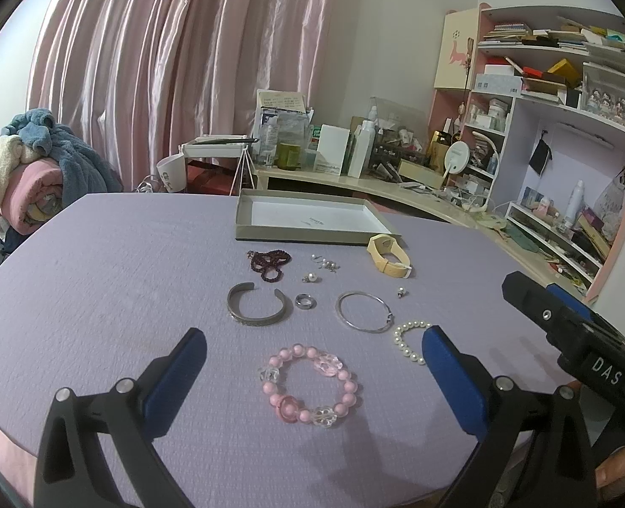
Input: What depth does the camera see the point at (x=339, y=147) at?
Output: About 0.929 m.
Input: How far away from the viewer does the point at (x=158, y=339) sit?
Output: About 0.216 m.
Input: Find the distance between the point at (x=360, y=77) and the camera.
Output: About 1.074 m.
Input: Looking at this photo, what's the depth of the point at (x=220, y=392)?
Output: About 0.185 m.
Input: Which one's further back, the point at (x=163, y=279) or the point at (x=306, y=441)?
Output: The point at (x=163, y=279).
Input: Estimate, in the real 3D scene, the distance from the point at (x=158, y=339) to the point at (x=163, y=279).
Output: About 0.101 m.
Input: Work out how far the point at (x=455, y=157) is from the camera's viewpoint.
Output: About 1.027 m.
